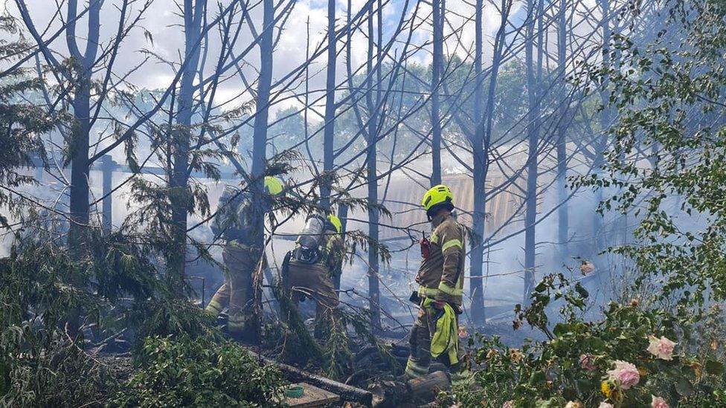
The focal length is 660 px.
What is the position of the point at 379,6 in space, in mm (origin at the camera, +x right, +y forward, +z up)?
(198, 7781, 2344)

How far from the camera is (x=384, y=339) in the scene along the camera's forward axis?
872 centimetres

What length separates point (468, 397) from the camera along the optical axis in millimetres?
3631

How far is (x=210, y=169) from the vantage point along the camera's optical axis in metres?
5.98

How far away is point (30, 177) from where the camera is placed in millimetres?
5270

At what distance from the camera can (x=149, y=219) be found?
539 cm

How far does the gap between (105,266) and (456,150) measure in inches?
973

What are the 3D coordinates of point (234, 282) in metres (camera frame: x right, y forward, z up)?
(-1.57, 8.02, -0.96)

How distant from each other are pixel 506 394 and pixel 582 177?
2.07 metres

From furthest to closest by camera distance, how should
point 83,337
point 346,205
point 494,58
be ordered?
point 494,58
point 346,205
point 83,337

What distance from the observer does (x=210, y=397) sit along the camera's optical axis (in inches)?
155

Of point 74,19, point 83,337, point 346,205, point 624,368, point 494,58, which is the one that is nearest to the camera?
point 624,368

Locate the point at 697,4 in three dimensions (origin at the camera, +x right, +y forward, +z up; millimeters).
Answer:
(2375, 4664, 1416)

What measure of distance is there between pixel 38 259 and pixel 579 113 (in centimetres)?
1235

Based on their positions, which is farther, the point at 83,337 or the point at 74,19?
the point at 74,19

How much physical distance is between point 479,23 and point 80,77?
6.21 meters

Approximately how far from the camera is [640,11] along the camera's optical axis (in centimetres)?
493

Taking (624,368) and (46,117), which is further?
(46,117)

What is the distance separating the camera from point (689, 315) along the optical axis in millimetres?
3457

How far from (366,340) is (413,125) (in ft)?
70.9

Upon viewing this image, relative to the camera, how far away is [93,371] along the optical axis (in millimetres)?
4090

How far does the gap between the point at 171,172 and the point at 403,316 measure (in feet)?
25.0

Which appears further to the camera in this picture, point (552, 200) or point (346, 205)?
point (552, 200)
